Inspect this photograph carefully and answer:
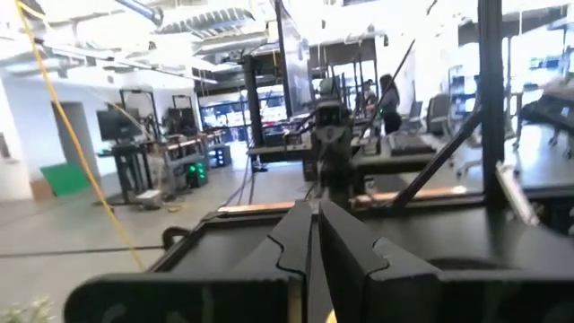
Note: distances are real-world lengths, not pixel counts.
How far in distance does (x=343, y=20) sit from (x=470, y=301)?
17.847 ft

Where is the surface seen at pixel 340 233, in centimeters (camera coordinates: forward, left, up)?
(7.8, -1.4, -1.9)

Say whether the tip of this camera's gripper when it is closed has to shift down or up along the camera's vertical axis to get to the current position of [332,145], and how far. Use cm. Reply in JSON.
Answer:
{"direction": "up", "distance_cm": 5.2}

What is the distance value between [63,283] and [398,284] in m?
3.061

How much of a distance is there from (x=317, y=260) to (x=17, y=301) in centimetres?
273.5

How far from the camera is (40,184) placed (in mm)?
5200

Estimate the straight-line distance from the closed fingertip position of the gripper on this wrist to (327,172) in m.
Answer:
0.610

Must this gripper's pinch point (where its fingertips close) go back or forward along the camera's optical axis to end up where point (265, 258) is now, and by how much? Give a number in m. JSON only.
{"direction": "back", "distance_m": 0.046}

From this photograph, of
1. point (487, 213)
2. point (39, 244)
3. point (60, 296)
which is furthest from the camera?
point (39, 244)

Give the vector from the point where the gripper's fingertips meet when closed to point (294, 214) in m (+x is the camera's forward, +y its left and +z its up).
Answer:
(-0.019, 0.008, 0.003)

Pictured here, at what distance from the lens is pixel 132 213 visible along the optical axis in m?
3.977

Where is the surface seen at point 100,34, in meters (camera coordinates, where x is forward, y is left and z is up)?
(4.743, 3.126, 2.138)

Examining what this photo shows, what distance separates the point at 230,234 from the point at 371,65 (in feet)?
16.094

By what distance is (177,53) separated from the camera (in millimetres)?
5260

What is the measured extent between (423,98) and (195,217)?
408.6cm

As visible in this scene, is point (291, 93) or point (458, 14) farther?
point (458, 14)

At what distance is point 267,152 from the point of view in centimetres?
120.1

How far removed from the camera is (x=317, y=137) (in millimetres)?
541

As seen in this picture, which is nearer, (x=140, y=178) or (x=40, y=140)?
(x=140, y=178)

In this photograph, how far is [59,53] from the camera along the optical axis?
4836mm

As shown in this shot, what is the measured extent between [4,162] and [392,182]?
656.9 centimetres

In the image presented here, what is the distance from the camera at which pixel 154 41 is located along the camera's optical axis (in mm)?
5154

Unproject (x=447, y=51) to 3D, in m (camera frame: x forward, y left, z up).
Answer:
(4.623, -2.550, 1.806)

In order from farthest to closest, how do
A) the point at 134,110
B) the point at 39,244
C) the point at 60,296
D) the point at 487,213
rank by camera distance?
the point at 134,110, the point at 39,244, the point at 60,296, the point at 487,213

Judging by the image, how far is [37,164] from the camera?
16.990 ft

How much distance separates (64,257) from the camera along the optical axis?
2.807m

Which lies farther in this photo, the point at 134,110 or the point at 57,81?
the point at 57,81
